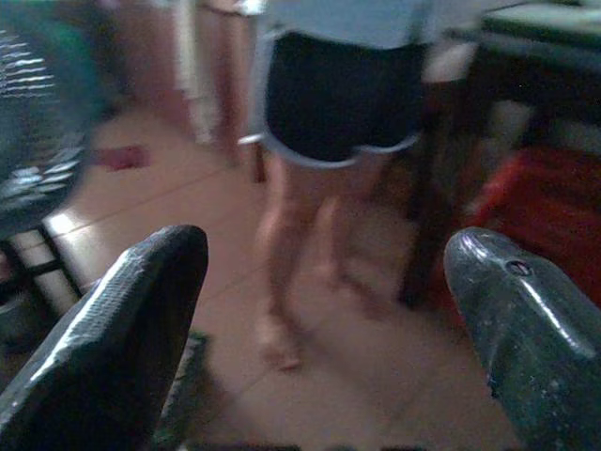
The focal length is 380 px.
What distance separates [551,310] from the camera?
6.4cm

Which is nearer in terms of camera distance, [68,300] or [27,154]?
[27,154]

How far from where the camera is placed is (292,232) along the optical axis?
0.734 meters

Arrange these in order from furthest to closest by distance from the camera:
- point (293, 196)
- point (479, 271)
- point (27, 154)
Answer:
point (293, 196), point (27, 154), point (479, 271)

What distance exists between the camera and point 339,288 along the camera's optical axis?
1.003 meters

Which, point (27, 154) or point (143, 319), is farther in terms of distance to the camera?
point (27, 154)

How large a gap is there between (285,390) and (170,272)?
2.773 ft

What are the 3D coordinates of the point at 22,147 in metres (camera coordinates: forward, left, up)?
(0.419, 0.310, 0.086)

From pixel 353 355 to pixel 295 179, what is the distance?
492 mm

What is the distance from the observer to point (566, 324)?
0.061 metres

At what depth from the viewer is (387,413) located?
0.820m

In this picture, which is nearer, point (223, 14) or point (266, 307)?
point (266, 307)

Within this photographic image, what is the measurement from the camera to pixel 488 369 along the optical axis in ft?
0.261

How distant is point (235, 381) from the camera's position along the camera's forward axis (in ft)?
2.790

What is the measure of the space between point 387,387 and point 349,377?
3.37 inches

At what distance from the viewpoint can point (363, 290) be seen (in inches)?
39.32

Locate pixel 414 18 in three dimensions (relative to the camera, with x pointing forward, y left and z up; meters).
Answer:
(0.490, -0.142, 0.265)

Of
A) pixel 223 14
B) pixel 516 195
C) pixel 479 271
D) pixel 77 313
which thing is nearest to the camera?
pixel 77 313

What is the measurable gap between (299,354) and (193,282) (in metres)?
0.845

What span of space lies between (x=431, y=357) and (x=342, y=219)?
39.3 cm

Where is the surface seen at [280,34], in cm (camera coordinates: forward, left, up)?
(46.9, 2.9, 23.4)

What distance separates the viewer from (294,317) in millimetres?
964
